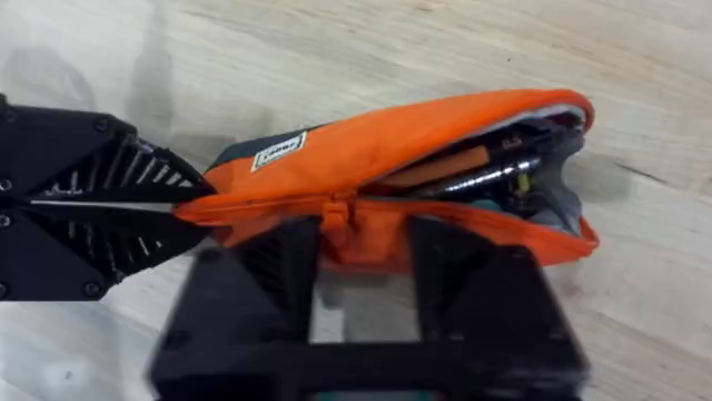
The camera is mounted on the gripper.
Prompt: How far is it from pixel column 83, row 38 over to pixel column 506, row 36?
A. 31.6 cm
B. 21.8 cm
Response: A

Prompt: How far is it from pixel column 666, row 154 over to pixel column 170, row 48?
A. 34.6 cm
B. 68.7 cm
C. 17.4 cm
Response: A

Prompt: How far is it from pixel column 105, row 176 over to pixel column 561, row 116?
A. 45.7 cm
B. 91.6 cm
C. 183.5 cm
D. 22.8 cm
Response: D

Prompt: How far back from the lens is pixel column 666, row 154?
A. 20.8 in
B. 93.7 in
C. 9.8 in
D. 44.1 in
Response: C

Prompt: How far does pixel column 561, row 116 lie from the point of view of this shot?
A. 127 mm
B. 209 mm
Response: B

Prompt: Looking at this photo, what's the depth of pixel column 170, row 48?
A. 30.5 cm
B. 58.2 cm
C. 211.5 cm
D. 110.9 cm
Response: A

